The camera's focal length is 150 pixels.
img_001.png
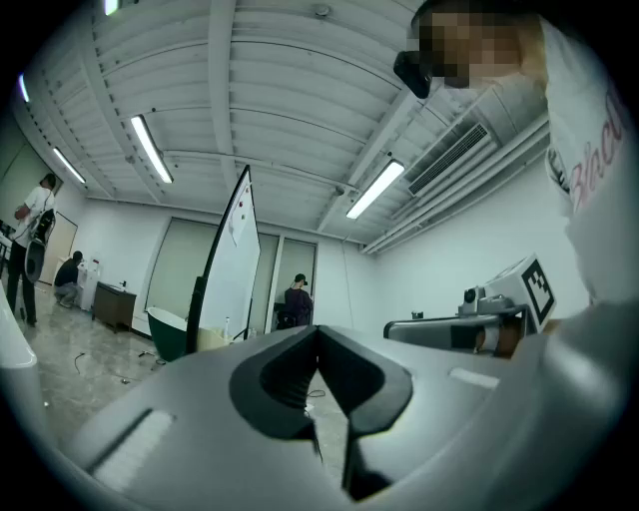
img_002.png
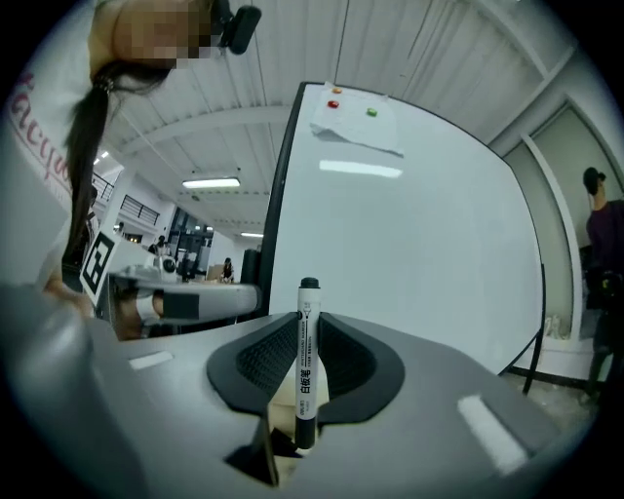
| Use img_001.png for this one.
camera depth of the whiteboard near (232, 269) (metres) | 0.7 |
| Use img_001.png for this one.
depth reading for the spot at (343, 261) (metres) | 3.3 |
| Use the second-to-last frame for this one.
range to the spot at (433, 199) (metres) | 1.9 |
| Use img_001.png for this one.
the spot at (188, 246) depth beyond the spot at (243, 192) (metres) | 2.0 |
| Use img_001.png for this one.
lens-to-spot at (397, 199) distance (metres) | 2.3 |
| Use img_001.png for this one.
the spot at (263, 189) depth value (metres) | 2.3 |
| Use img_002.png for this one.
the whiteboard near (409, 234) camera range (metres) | 0.2 |
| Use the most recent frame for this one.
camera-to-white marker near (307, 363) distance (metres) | 0.1 |
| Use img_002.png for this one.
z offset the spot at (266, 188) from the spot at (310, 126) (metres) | 2.6 |
